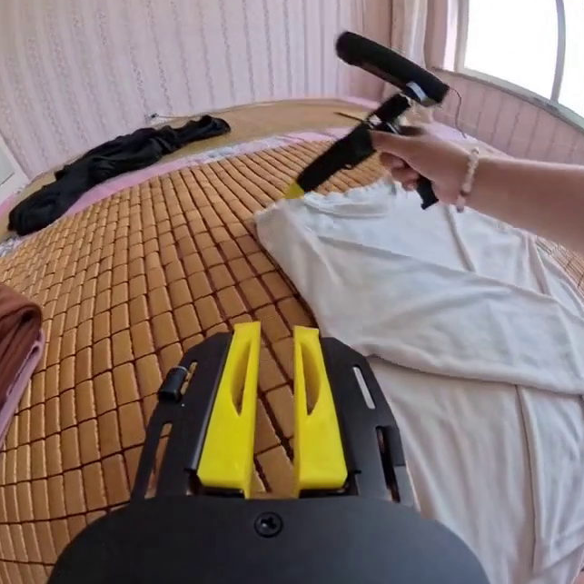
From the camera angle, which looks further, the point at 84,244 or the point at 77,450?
the point at 84,244

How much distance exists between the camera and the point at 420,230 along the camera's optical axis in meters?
0.381

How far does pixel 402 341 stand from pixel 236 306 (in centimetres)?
17.6

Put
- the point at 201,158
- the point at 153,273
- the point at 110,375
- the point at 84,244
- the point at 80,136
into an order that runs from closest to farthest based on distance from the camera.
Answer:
the point at 110,375 < the point at 153,273 < the point at 84,244 < the point at 201,158 < the point at 80,136

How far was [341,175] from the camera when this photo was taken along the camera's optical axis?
1.724 feet

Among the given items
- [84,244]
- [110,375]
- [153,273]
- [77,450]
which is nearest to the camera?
[77,450]

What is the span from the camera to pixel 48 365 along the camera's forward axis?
0.694ft

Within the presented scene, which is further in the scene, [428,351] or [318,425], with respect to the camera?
[428,351]

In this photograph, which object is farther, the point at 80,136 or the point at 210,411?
the point at 80,136

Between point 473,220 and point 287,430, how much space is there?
1.644ft

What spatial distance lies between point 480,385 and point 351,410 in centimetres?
21.1

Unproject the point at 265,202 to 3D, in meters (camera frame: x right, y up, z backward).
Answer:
(-0.045, 0.157, -0.436)

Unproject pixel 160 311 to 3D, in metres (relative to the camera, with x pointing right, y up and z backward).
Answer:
(-0.148, -0.020, -0.264)

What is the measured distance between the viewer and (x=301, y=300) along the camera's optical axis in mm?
278

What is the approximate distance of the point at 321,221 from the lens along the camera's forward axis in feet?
1.235

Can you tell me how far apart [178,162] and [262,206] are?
1.421 feet

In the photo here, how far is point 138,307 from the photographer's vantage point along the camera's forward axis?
0.882 ft

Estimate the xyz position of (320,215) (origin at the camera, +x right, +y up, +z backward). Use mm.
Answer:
(44, 118, -388)

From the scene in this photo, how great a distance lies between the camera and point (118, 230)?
40.2 centimetres

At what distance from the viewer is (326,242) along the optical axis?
342 mm

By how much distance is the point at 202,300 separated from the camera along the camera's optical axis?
0.903 ft

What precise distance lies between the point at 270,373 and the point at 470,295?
0.266 m

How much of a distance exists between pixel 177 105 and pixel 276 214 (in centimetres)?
159.4
